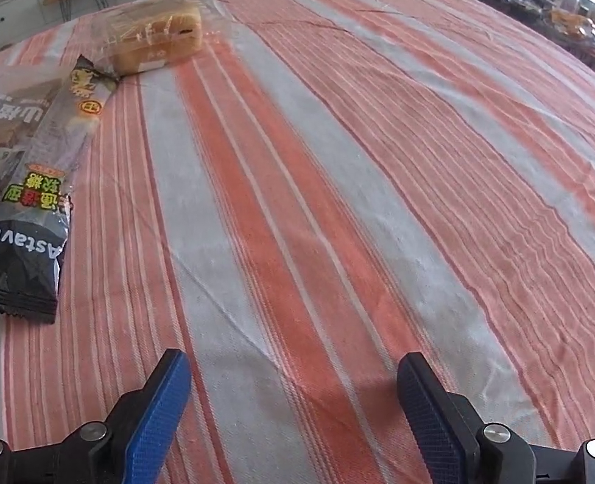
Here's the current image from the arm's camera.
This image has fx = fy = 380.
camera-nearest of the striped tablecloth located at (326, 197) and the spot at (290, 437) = the spot at (290, 437)
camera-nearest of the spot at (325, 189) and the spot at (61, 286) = the spot at (61, 286)
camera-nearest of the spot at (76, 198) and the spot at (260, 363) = the spot at (260, 363)
